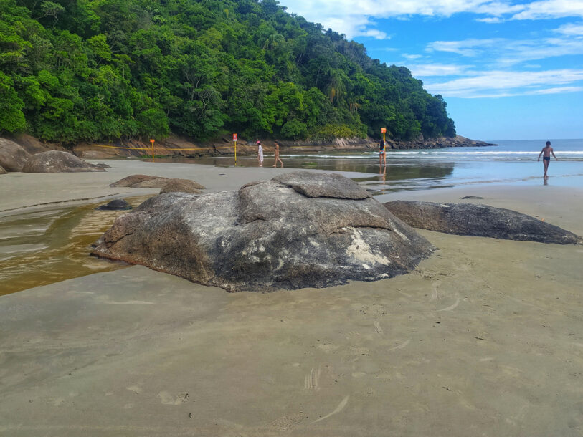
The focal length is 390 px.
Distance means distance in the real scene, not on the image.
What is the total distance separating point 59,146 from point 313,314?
118 feet

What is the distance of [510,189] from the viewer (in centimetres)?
1177

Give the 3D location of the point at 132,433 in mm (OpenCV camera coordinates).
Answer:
(-744, 1003, 1831)

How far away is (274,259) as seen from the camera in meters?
3.79

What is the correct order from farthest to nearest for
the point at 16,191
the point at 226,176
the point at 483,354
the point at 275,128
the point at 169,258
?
the point at 275,128
the point at 226,176
the point at 16,191
the point at 169,258
the point at 483,354

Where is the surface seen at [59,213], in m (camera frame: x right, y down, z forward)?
(-4.60, -0.09, 7.65)

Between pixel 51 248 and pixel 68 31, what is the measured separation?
46.3 meters

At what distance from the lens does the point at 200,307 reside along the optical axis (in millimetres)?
3291

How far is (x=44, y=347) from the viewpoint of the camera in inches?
103

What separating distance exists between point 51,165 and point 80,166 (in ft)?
3.68

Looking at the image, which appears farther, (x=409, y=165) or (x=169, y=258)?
(x=409, y=165)

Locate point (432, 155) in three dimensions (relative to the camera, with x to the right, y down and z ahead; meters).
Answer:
(13.37, -5.95, 36.98)

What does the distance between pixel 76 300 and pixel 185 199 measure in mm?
1803

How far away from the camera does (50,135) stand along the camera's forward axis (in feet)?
104

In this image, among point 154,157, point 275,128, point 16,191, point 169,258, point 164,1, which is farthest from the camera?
point 164,1

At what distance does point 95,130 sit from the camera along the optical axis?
34353 mm

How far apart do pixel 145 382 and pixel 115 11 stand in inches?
2141

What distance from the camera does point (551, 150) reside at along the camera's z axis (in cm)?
1640

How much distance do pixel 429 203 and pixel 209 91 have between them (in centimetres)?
4888

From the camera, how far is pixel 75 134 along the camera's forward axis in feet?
109

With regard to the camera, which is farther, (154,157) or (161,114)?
(161,114)

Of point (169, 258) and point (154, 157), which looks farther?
point (154, 157)

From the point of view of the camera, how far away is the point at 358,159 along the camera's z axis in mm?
31535
